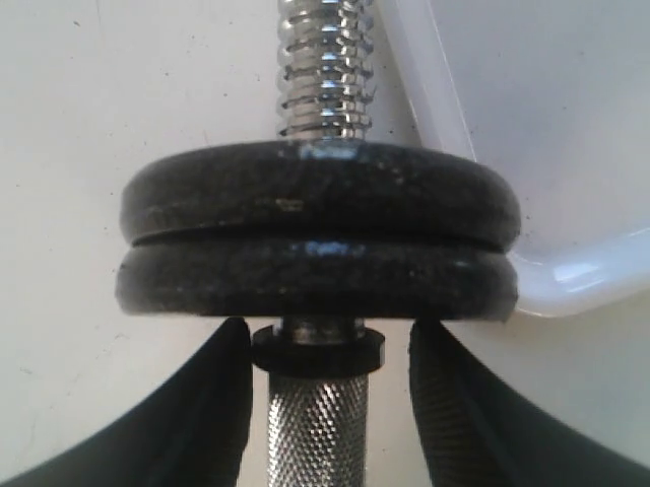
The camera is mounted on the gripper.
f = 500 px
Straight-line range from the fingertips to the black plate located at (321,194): 58 mm.
